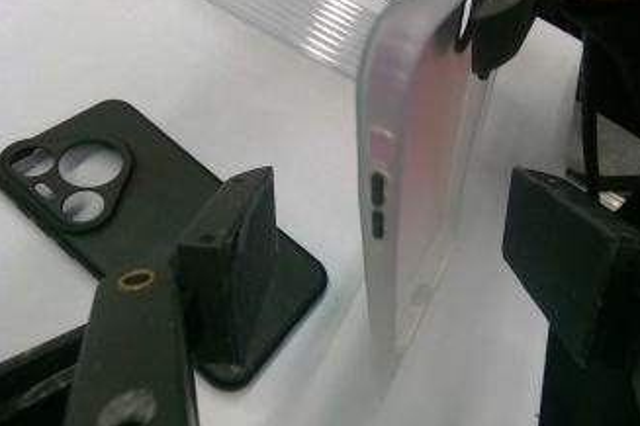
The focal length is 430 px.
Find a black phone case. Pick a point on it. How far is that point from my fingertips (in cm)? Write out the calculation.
Where the fingertips would meet: pixel (384, 221), depth ~ 11.4 cm
Black phone case: pixel (163, 188), depth ~ 22.0 cm
Ahead = object depth - fingertip depth = 22.0 - 11.4 = 10.6 cm
Right of the fingertips ~ -10.6 cm
Down from the fingertips ~ -1.0 cm
Straight-line distance = sqrt(ahead**2 + right**2 + down**2) = sqrt(10.6**2 + (-10.6)**2 + (-1.0)**2) = 15.0 cm
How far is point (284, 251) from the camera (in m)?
0.222
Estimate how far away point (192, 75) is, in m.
0.281
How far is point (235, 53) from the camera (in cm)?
30.3
